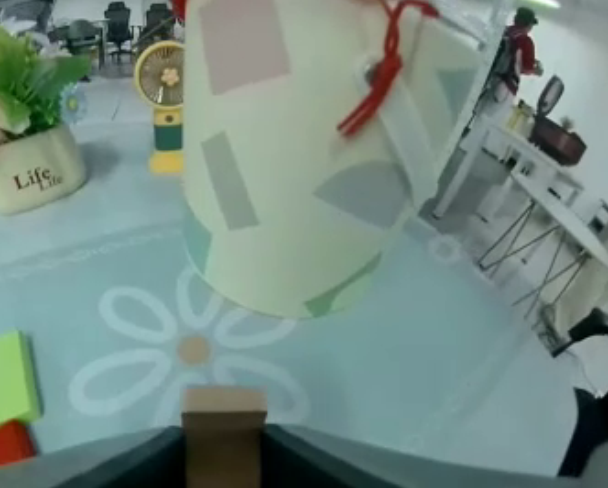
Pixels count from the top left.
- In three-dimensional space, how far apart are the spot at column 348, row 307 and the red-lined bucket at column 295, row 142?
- 145 millimetres.
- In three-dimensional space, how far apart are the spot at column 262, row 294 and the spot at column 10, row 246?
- 241 millimetres.
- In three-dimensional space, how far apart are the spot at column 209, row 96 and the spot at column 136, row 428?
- 180 millimetres.
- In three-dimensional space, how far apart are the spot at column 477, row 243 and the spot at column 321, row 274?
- 2234 millimetres.
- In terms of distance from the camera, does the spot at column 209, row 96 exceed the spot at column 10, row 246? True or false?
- False.
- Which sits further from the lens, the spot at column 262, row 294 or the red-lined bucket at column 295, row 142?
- The spot at column 262, row 294.
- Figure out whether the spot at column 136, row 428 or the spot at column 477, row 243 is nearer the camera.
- The spot at column 136, row 428.
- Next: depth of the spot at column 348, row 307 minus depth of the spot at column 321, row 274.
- 50 millimetres.
